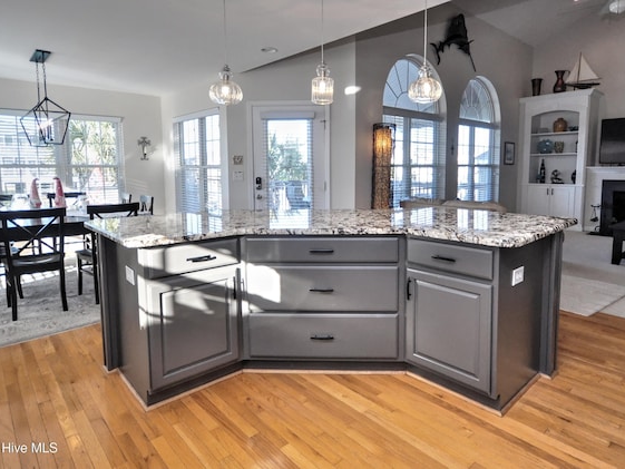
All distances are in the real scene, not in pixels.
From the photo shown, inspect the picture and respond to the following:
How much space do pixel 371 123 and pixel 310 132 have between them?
786mm

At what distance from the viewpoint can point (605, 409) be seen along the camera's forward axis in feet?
7.50

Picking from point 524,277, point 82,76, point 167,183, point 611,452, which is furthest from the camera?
point 167,183

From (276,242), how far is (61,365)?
1630mm

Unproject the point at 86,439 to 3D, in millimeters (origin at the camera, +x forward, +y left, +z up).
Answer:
(2076, 1048, -950)

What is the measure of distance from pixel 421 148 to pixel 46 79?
5432mm

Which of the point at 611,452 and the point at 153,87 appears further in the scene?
the point at 153,87

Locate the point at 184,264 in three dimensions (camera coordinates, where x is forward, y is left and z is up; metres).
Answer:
(2.35, 0.67, -0.16)

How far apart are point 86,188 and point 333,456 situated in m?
6.53

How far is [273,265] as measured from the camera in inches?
102

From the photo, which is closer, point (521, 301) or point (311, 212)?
point (521, 301)

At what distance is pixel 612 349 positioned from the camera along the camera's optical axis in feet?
9.89

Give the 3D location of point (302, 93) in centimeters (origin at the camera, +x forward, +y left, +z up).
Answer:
(570, 13, 180)

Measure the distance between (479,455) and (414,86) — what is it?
2.10 m

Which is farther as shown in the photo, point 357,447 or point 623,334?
point 623,334

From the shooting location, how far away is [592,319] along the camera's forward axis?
3.60 meters

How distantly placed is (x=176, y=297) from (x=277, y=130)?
3919 mm

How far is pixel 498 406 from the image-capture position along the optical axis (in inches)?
89.4

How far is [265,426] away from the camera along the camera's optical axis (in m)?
2.18

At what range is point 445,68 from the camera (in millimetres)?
6684

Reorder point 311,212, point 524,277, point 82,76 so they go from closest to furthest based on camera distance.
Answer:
point 524,277 → point 311,212 → point 82,76

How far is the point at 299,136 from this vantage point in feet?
19.0

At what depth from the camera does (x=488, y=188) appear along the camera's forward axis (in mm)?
8097
